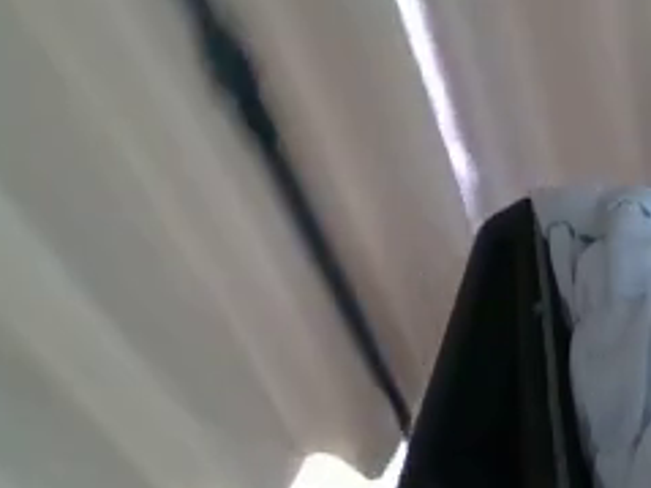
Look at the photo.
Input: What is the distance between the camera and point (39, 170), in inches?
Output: It's about 32.3 in away.
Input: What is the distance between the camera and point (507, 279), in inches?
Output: It's about 3.5 in away.
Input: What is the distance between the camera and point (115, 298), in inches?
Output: It's about 36.7 in away.
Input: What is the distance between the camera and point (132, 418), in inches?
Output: It's about 42.7 in away.
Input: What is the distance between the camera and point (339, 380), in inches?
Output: It's about 45.6 in away.
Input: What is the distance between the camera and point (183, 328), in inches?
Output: It's about 39.9 in away.
